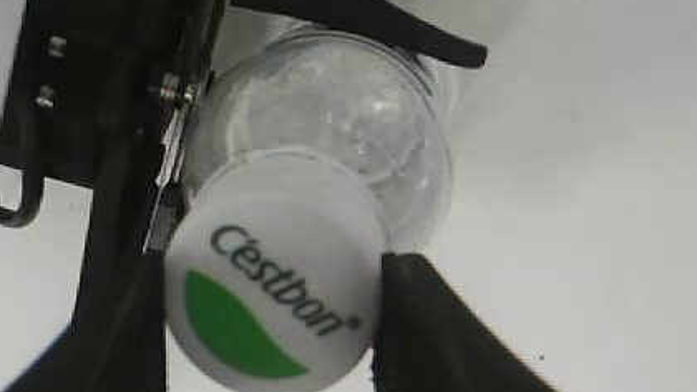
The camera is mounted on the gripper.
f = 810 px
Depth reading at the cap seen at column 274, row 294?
It's 11.2 cm away.
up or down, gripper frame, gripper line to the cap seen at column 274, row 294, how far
Roughly 0.8 cm up.
